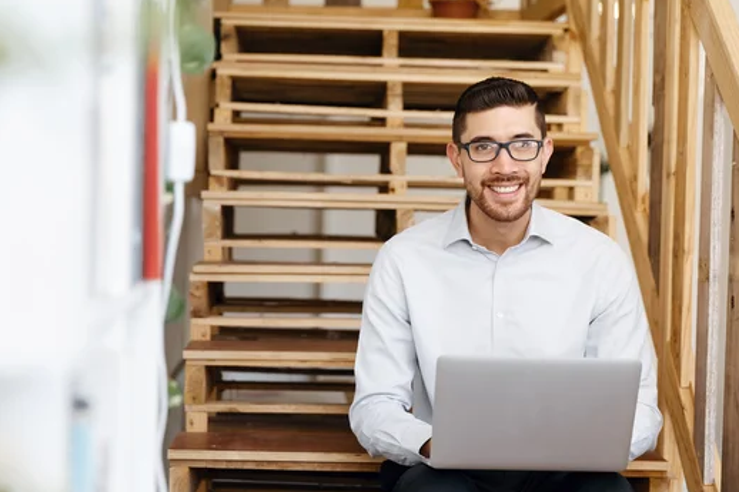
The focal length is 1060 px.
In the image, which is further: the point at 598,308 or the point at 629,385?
the point at 598,308

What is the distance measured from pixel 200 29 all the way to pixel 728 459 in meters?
1.40

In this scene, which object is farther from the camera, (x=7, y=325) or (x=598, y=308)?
(x=598, y=308)

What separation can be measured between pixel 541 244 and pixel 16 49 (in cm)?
166

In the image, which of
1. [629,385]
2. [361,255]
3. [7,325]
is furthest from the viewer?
[361,255]

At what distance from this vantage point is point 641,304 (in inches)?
80.4

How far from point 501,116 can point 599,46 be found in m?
1.13

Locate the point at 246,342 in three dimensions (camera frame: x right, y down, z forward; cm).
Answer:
(-28, 22, 243)

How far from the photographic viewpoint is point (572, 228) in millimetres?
2093

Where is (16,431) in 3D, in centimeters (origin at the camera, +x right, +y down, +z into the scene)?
(-16, 9, 49)

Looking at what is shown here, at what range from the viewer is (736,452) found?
1.85 meters

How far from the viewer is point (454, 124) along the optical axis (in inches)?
80.7

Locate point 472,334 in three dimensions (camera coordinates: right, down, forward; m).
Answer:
(0.20, 0.17, 2.02)

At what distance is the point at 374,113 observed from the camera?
2882mm

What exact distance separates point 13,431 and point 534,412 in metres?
1.18

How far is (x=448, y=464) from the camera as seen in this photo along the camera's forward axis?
5.39 ft

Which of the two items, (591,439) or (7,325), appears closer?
(7,325)

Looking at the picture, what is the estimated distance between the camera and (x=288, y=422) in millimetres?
2450

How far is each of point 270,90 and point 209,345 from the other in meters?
1.03

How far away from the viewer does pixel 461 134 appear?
79.0 inches

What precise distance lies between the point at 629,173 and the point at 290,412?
1006 millimetres

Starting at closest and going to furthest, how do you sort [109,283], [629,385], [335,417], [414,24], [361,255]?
[109,283] → [629,385] → [335,417] → [414,24] → [361,255]

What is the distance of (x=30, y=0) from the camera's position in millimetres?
482
